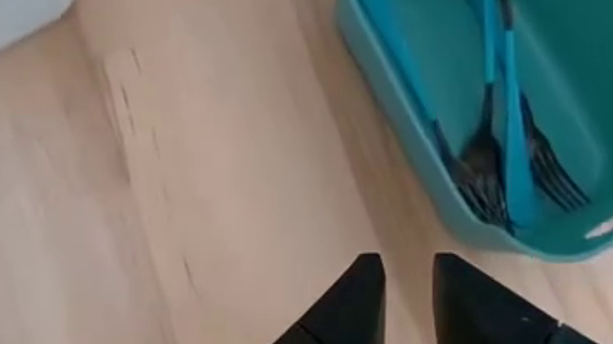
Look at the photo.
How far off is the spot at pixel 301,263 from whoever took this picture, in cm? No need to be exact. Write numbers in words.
twenty-nine centimetres
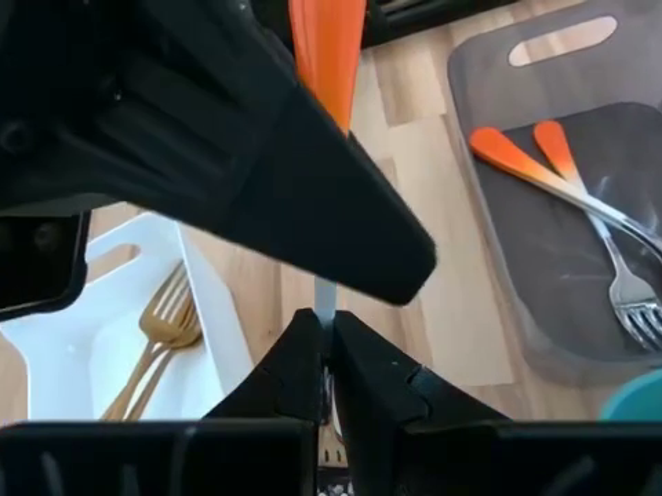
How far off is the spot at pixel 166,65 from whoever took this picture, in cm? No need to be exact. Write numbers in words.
seven centimetres
